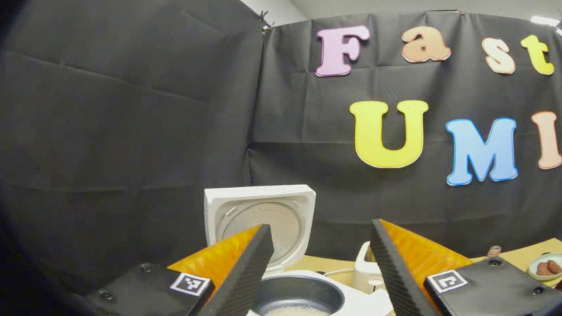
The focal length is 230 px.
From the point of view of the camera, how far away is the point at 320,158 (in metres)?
0.979

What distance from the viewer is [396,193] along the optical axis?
824 millimetres

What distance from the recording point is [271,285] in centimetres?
48.7

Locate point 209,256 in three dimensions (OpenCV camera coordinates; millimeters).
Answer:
(-43, 63, 111)

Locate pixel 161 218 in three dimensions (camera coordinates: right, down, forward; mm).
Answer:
(-458, 271, 734)

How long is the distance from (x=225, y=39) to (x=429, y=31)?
1074 mm

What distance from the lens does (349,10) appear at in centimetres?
222.3

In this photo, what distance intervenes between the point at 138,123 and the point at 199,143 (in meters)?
0.290

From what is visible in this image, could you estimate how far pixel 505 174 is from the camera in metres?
0.560

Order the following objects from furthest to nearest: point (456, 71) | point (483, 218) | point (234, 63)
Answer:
point (234, 63), point (456, 71), point (483, 218)

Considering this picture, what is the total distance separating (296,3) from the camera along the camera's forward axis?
2.322 metres

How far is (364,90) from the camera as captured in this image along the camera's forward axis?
0.933 meters

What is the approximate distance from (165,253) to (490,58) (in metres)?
1.729

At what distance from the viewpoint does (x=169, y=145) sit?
2.565 ft

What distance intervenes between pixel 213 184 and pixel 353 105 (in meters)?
0.743

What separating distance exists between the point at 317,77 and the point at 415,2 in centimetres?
216.6

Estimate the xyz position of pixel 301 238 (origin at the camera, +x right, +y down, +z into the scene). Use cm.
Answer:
(4.5, 24.2, 55.3)

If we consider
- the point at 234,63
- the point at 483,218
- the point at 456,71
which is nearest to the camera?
the point at 483,218

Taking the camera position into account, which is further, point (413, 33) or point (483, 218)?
point (413, 33)

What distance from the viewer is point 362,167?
89.7cm

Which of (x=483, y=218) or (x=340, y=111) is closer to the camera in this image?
(x=483, y=218)

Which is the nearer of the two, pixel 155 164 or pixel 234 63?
pixel 155 164

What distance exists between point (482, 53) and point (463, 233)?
0.967 meters
